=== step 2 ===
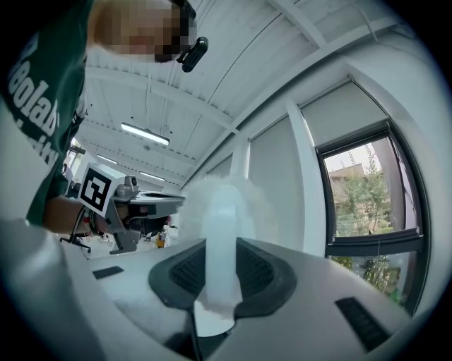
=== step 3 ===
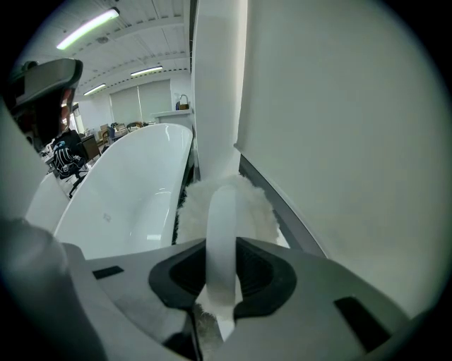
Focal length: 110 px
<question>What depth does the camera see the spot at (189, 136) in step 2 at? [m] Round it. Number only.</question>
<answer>2.2</answer>
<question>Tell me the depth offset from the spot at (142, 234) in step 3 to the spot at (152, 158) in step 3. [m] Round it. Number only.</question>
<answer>0.2</answer>
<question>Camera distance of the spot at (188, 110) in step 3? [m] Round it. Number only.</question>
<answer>1.0</answer>
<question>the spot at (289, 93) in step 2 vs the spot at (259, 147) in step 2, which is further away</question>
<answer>spot at (259, 147) in step 2</answer>
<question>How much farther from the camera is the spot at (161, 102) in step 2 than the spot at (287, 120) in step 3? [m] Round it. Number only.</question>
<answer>1.2</answer>
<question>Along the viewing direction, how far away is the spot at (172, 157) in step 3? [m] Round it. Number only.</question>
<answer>0.8</answer>
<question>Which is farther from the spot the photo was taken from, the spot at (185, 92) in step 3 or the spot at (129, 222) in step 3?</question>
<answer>spot at (185, 92) in step 3</answer>
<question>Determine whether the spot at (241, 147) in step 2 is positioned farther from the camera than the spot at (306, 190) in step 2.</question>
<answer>Yes.</answer>
